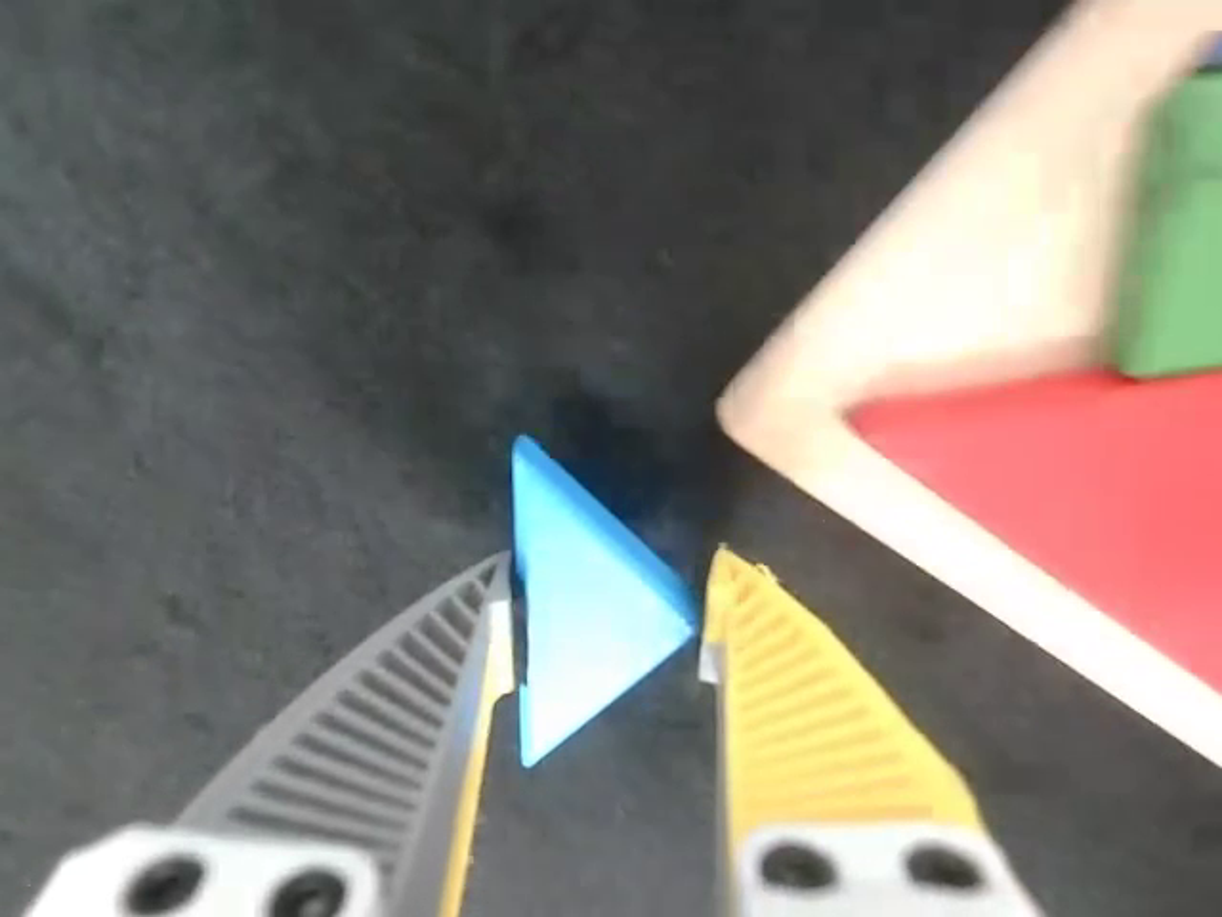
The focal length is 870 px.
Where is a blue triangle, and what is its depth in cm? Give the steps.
Location: (579, 616)
Edges: (521, 602), (689, 595)
Size in pixels = sqrt((689 - 521)^2 + (602 - 595)^2) = 168 px
Real size: about 2.3 cm
Distance = focal length * real size / size in pixels = 870 * 2.3 / 168 = 11.9 cm
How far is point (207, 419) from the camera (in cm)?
11.5
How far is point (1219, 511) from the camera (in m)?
0.122
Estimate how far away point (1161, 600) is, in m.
0.129
